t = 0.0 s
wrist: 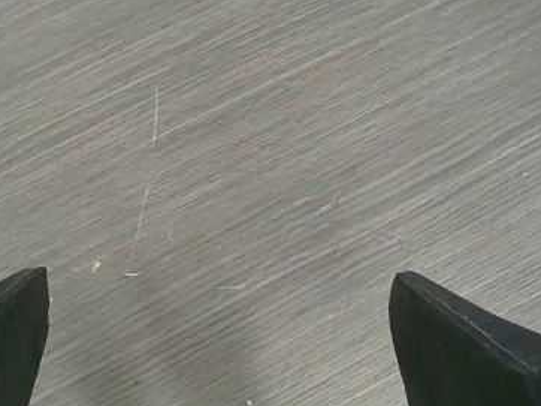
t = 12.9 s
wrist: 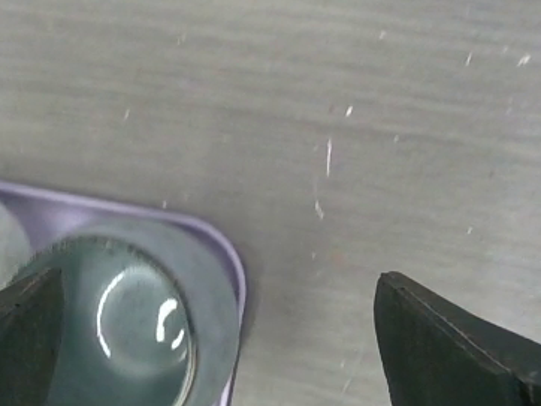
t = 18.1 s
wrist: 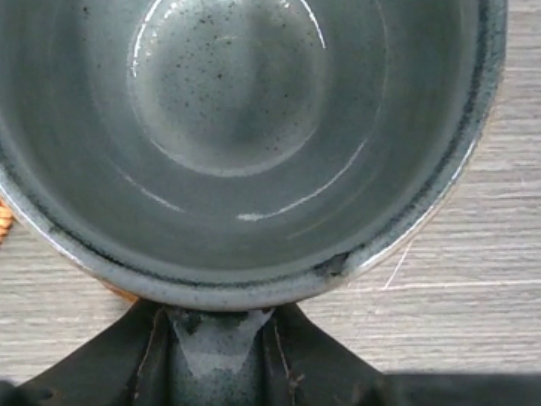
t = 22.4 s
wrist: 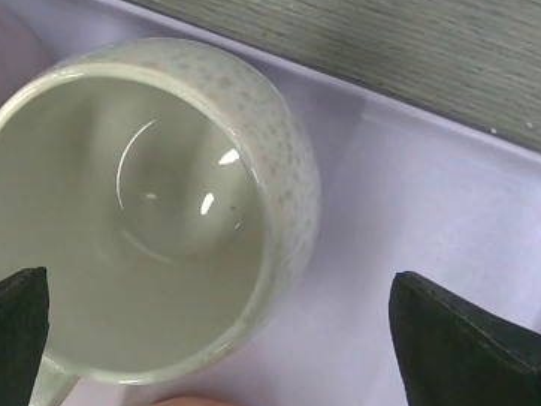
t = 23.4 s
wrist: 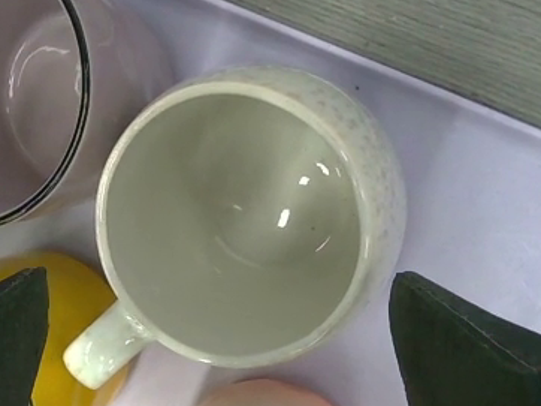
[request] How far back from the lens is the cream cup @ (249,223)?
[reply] Roughly 24.1 cm.
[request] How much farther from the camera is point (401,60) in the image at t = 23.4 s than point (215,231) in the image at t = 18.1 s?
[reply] 12.2 cm.
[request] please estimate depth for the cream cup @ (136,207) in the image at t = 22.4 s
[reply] Roughly 21.4 cm.
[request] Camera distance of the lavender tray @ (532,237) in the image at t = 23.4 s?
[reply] Roughly 22.6 cm.
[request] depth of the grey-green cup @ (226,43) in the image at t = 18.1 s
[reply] Roughly 12.0 cm.
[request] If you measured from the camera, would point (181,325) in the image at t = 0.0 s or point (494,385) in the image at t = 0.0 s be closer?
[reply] Point (494,385) in the image at t = 0.0 s.
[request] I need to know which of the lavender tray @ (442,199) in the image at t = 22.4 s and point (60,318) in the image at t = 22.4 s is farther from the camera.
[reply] The lavender tray @ (442,199) in the image at t = 22.4 s.
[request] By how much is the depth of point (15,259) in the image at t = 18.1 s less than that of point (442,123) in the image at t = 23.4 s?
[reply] 3.9 cm.
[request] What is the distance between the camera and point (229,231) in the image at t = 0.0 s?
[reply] Roughly 28.4 cm.
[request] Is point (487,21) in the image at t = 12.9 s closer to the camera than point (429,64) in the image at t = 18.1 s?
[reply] No.
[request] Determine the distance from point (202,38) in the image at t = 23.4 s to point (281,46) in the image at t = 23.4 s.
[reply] Roughly 3.3 cm.
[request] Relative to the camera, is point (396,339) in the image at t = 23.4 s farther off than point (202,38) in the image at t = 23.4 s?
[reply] No.
